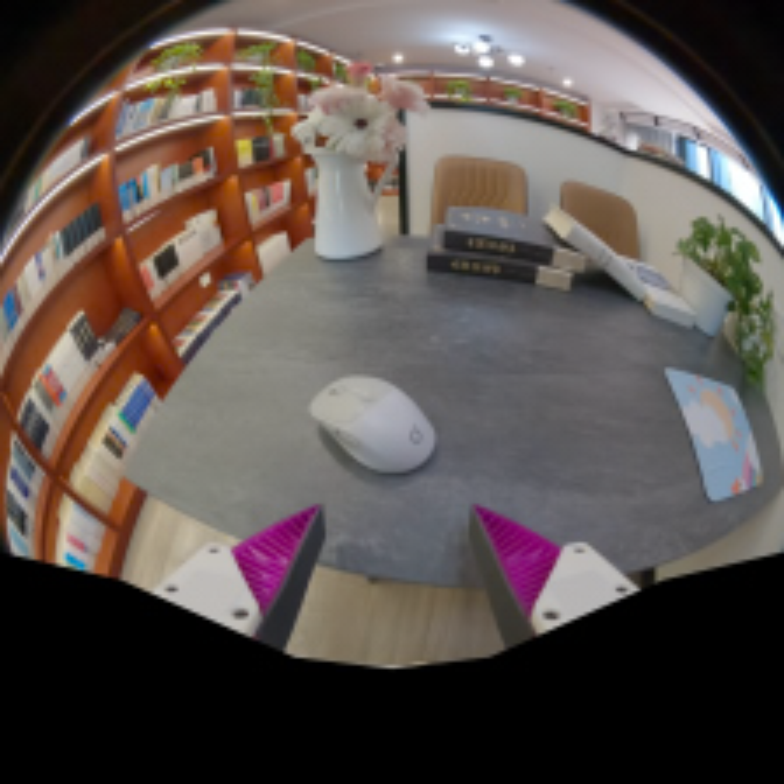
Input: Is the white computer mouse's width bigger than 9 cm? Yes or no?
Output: No.
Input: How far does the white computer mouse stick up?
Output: 4.0 cm.
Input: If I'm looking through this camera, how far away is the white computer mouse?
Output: 21.5 cm.
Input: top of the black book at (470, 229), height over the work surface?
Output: 6.9 cm.
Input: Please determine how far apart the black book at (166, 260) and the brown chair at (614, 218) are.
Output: 196.2 cm.
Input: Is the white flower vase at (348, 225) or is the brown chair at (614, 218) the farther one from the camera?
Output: The brown chair.
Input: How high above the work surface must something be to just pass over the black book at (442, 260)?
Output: 2.9 cm.
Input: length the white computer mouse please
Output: 9.2 cm.
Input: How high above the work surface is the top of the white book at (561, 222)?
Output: 10.2 cm.
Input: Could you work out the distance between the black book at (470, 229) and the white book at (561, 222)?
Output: 17.5 cm.
